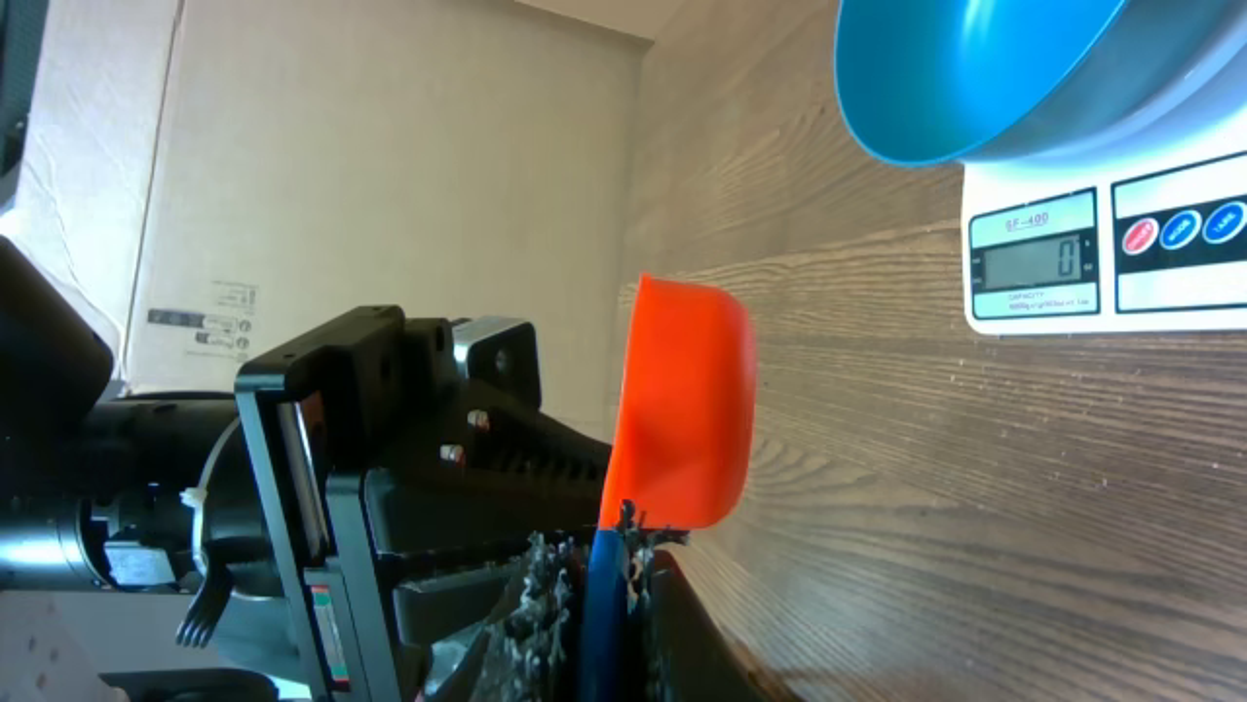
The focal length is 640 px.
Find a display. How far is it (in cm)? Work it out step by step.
Location: (1027, 264)
Opposite edges: (984, 267), (1079, 257)
Size in pixels = √((1079 − 984)² + (267 − 257)²) = 96 px
Physical size ≈ 4.5 cm
Distance from the camera = focal length × physical size / size in pixels = 640 × 4.5 / 96 = 30.0 cm
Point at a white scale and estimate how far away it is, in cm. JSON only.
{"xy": [1101, 221], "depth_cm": 27.2}
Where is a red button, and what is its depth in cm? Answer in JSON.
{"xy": [1140, 234], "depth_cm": 25.8}
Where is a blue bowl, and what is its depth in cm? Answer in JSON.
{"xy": [977, 78], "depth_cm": 31.6}
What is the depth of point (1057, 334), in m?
0.294
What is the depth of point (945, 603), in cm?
35.5
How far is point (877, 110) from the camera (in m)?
0.314
